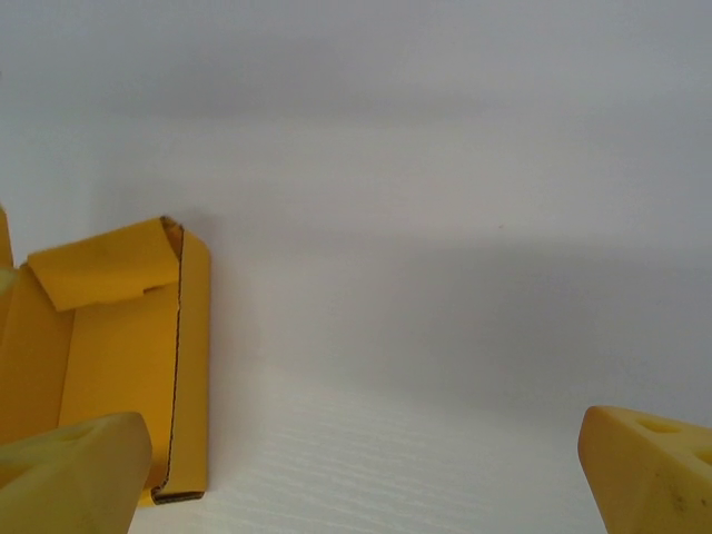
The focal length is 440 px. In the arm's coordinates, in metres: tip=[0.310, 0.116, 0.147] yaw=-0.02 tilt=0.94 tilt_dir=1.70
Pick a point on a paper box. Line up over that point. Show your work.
Paper box: pixel (105, 312)
Where the gripper would land: (417, 460)
Error right in the picture ≈ -0.193 m
Error up in the picture ≈ 0.090 m
Picture right, in the arm's axes = (cos(yaw), sin(yaw)) = (cos(-0.02), sin(-0.02)) = (1.000, -0.020)
Picture up, in the arm's axes = (-sin(yaw), cos(yaw)) = (0.020, 1.000)
Move = error right × picture right + error up × picture up = -0.193 × (1.000, -0.020) + 0.090 × (0.020, 1.000) = (-0.191, 0.094) m
Target = tip + move = (0.310, 0.116) + (-0.191, 0.094) = (0.119, 0.210) m
Length of the move = √((-0.191)² + 0.094²) = 0.213 m
Already lined up (within 0.02 m)? 0.213 ≥ 0.02, so no
